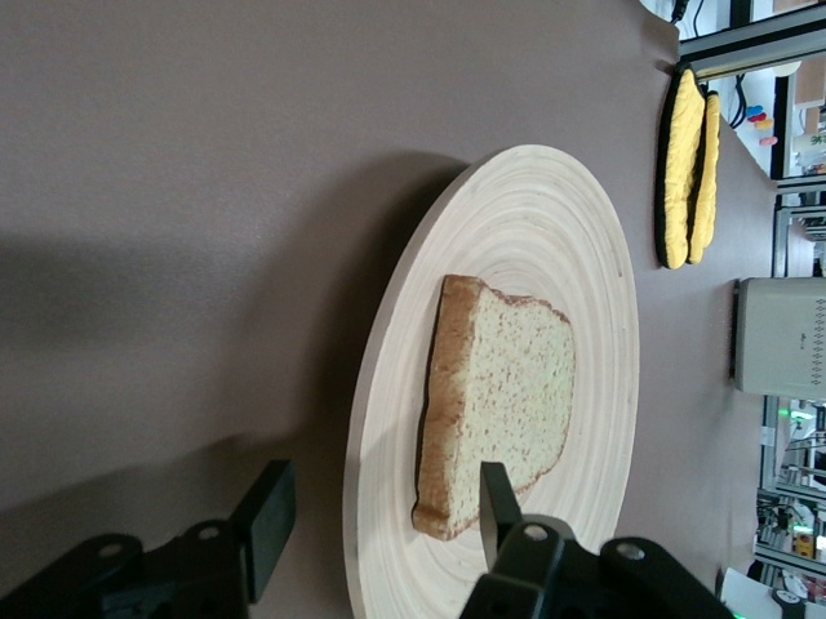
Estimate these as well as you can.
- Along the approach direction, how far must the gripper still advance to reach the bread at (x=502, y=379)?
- The forward distance from the fingertips along the gripper's axis to the bread at (x=502, y=379) is 9.2 centimeters.
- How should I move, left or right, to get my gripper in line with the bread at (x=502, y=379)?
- To line up with the bread at (x=502, y=379), the gripper must shift right.
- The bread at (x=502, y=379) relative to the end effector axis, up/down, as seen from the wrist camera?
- To bring the jaws onto the bread at (x=502, y=379) vertically in the wrist view, the gripper should travel 2.2 centimeters up.
